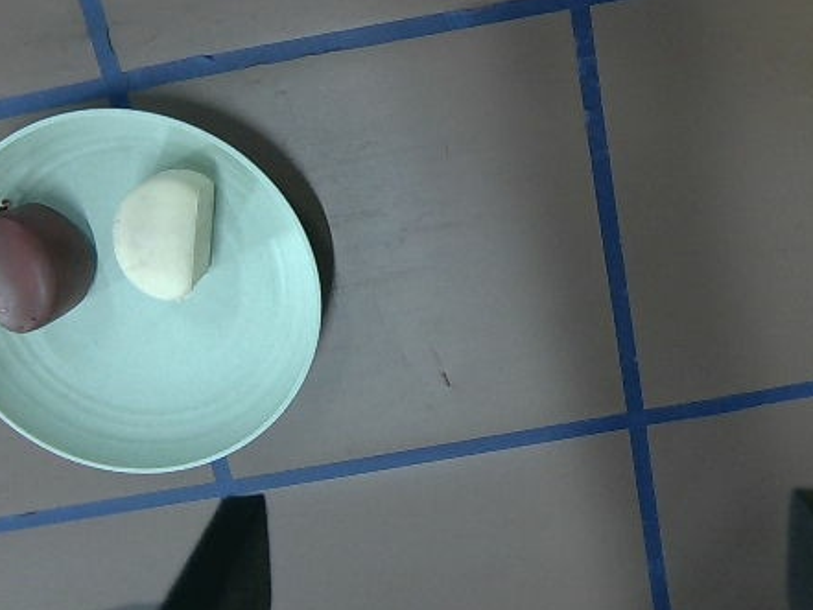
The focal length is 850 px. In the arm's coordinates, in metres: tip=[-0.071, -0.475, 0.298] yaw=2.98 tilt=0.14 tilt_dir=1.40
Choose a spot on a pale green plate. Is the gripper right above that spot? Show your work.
Pale green plate: at (133, 384)
Going straight down, the gripper lands at: (480, 181)
Error right in the picture ≈ -0.192 m
Error up in the picture ≈ -0.112 m
Picture right, in the arm's axes = (cos(yaw), sin(yaw)) = (cos(2.98), sin(2.98)) = (-0.987, 0.161)
Picture up, in the arm's axes = (-sin(yaw), cos(yaw)) = (-0.161, -0.987)
Move = error right × picture right + error up × picture up = -0.192 × (-0.987, 0.161) + (-0.112) × (-0.161, -0.987) = (0.208, 0.080) m
Goal = tip + move = (-0.071, -0.475) + (0.208, 0.080) = (0.137, -0.395) m
Distance to move = √(0.208² + 0.080²) = 0.223 m
Lined up (within 0.02 m)? 0.223 ≥ 0.02, so no
